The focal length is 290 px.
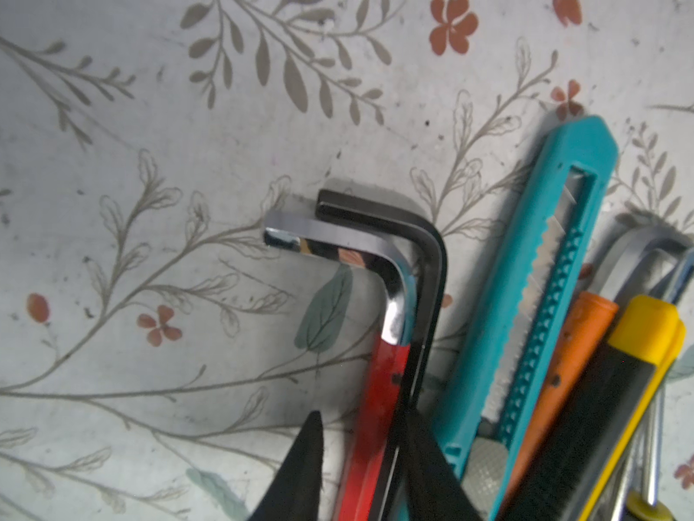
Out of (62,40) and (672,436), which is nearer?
(62,40)

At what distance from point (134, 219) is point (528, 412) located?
13.7cm

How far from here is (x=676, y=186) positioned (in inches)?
3.99

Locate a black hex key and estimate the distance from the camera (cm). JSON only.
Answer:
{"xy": [435, 279], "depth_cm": 9.2}

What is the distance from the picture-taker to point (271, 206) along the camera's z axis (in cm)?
9.1

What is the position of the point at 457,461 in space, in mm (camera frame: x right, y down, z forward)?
(36, 60, 91)

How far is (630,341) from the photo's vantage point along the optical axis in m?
0.089

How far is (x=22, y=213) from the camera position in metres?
0.087

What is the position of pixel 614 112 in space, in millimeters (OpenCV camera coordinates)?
(93, -48, 96)

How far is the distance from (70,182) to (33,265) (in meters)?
0.025

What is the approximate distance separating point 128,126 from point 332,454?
116 mm

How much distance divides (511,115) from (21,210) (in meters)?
0.148

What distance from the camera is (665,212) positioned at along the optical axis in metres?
0.103

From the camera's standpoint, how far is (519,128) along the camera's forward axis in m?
0.094

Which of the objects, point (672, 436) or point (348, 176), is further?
point (672, 436)

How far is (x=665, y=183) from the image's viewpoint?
10.1 cm

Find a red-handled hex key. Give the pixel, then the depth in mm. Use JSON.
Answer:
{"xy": [378, 406], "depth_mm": 94}

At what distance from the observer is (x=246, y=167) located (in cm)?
8.9
